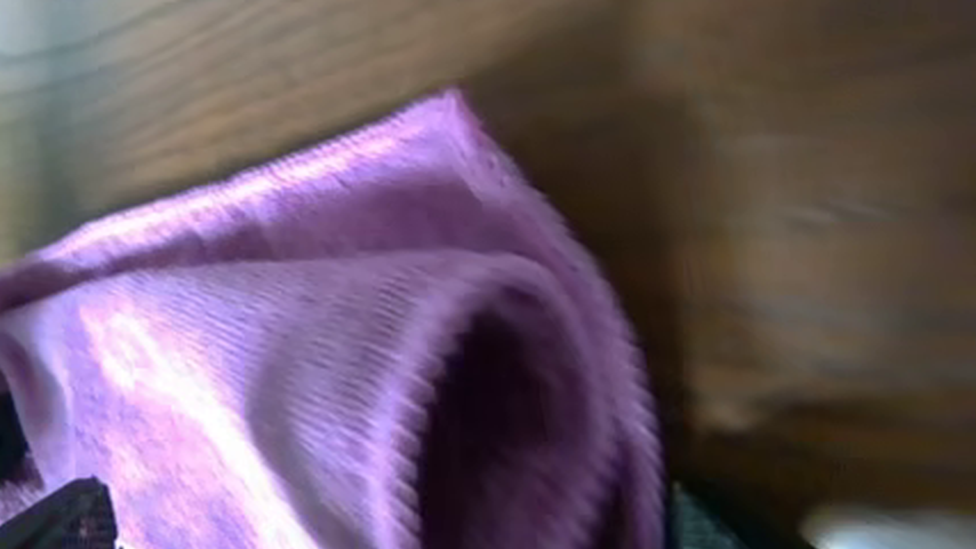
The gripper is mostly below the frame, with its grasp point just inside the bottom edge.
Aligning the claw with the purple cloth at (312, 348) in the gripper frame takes 11 millimetres left and 12 millimetres up.
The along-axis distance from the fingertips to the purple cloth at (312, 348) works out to 26 millimetres.
